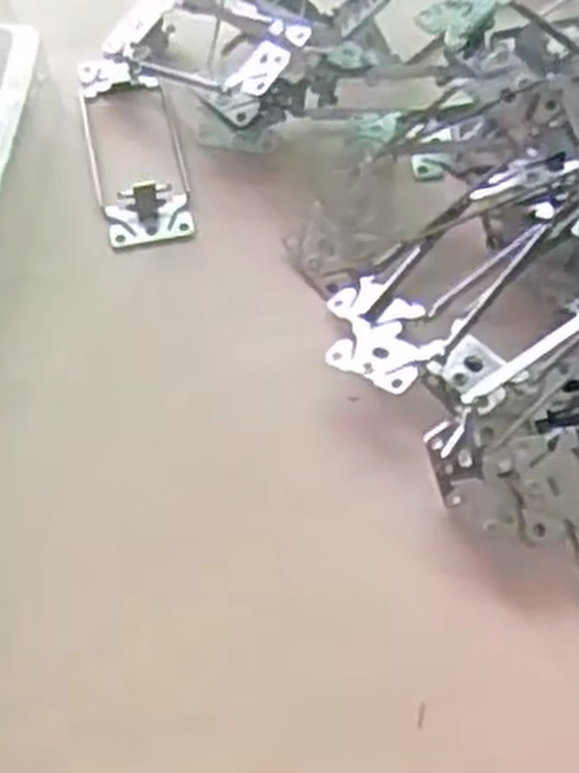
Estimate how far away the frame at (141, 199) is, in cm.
41.7
